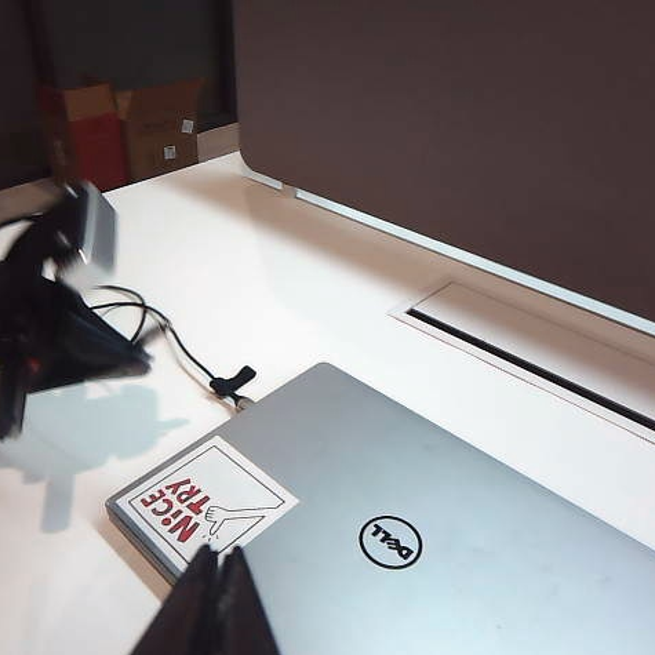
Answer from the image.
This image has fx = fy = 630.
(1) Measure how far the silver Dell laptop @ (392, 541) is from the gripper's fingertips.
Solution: Around 33.9 cm to the silver Dell laptop @ (392, 541).
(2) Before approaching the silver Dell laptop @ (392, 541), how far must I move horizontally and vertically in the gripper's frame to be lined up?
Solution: The in-plane displacement from the gripper axis to the silver Dell laptop @ (392, 541) amounts to 7.6 cm to the right and 25.0 cm down.
